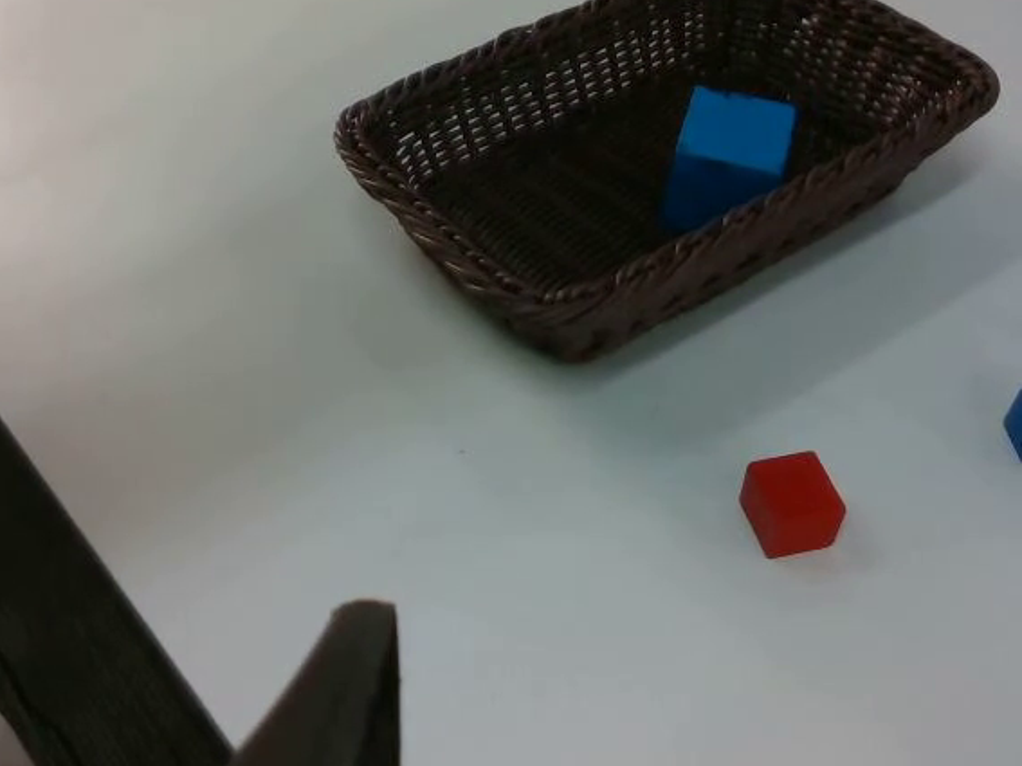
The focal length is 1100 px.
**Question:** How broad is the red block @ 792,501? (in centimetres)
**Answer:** 3.8 cm

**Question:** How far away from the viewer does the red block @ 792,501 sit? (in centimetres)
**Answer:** 43.3 cm

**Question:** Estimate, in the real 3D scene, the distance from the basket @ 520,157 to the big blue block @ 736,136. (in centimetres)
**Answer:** 12.6 cm

